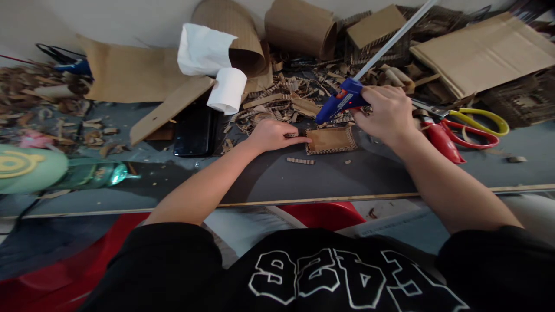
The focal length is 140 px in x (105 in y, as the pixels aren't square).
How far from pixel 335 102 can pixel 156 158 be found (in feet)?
1.43

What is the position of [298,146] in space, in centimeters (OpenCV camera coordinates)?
(4.9, -3.0, 30.5)

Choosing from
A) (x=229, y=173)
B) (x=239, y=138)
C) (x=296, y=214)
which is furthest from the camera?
(x=296, y=214)

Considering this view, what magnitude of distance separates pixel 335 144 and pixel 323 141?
0.03 m

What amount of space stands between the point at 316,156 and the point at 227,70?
326 mm

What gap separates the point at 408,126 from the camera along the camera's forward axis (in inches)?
7.32

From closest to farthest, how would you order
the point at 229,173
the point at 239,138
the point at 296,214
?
the point at 229,173, the point at 239,138, the point at 296,214

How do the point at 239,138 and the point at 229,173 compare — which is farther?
the point at 239,138

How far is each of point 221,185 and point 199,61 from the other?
0.36 m

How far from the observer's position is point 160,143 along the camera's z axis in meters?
0.38

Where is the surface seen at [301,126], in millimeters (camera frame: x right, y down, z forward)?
(58, -92, 313)

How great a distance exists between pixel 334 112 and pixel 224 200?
31.6 centimetres

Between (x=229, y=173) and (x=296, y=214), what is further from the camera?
(x=296, y=214)

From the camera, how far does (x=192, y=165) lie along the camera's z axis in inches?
13.48

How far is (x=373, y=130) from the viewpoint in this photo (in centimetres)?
21.4

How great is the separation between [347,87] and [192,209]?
35.1cm

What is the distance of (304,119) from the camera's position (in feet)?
1.04

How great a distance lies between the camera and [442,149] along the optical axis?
0.23 m

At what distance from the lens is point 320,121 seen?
0.25 metres

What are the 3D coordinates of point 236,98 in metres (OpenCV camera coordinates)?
(-0.091, -0.175, 0.325)

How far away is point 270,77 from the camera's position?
0.33 metres

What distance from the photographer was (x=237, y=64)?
41.6cm
